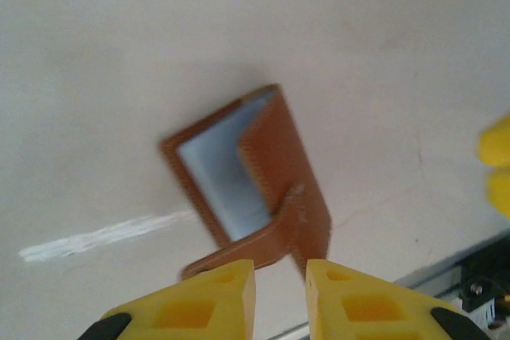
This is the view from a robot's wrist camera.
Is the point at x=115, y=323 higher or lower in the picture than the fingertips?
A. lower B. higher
A
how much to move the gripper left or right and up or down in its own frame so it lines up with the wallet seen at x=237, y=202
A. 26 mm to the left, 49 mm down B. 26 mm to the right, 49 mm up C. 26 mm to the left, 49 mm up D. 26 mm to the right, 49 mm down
A
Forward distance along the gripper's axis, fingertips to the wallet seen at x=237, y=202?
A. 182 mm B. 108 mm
B
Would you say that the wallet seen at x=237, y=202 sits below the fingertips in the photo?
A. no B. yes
A
